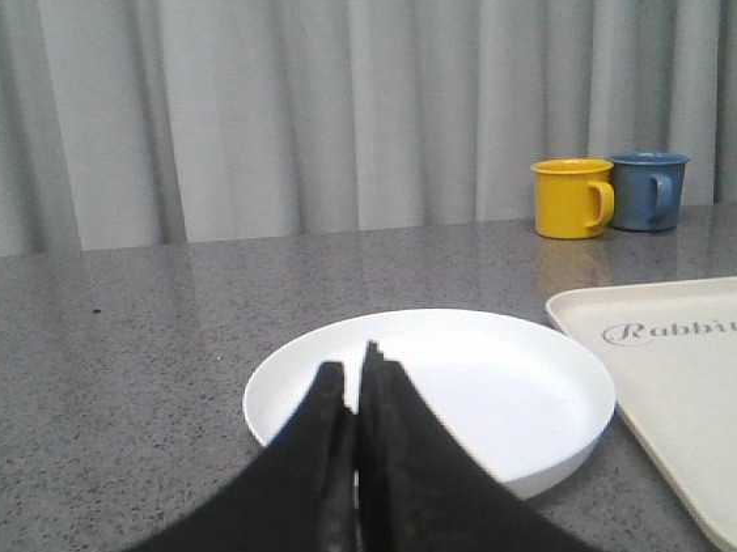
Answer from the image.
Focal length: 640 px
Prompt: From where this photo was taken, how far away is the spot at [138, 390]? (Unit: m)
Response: 0.39 m

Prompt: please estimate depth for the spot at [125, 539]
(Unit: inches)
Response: 10 in

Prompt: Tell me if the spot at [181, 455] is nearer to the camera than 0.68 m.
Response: yes

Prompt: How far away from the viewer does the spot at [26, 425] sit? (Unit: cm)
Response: 36 cm

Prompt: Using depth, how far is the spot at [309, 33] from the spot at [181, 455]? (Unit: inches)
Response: 19 in

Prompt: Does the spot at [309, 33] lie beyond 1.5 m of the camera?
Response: no

